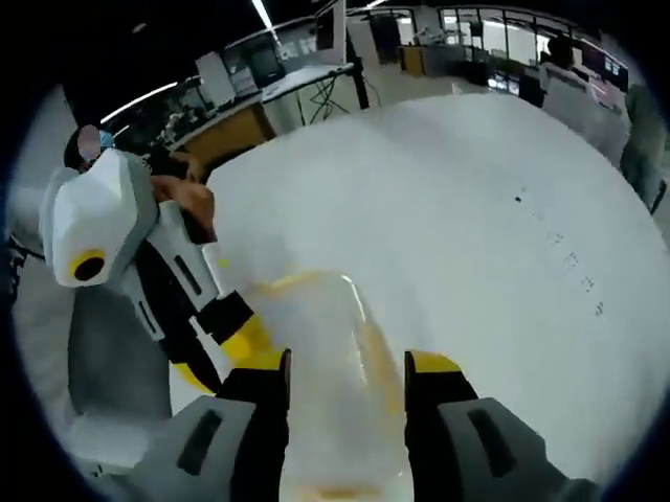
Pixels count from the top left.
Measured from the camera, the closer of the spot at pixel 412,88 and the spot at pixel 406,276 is the spot at pixel 406,276.
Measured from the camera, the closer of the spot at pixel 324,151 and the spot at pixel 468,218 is the spot at pixel 468,218.
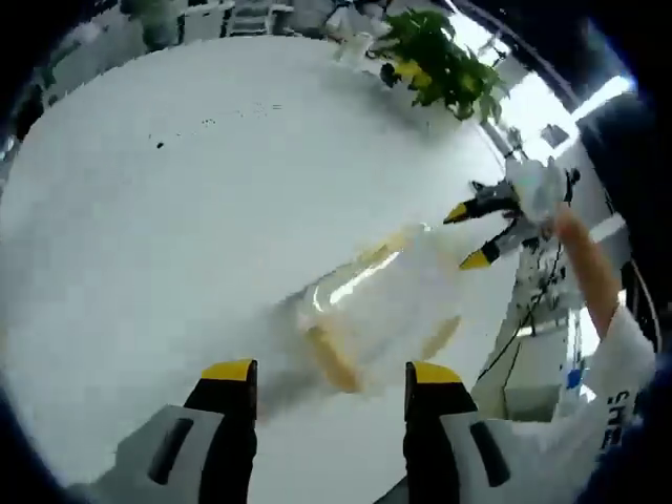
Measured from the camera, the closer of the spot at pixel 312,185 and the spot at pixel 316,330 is the spot at pixel 316,330.
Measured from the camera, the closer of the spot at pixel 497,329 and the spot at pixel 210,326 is the spot at pixel 210,326.
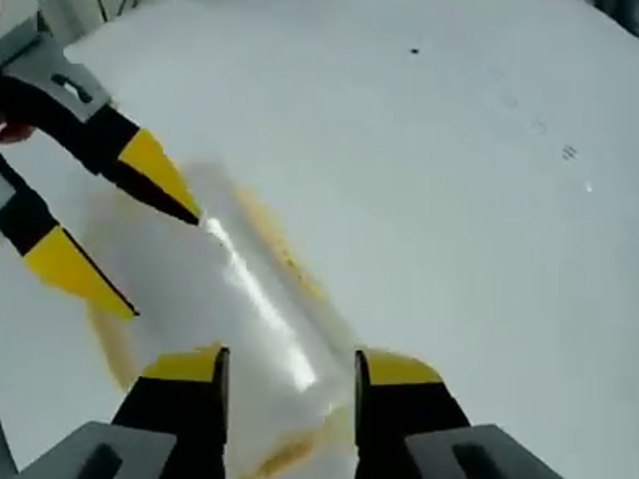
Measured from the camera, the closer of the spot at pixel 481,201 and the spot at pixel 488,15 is the spot at pixel 481,201.
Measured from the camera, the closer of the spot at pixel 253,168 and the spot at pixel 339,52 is the spot at pixel 253,168.
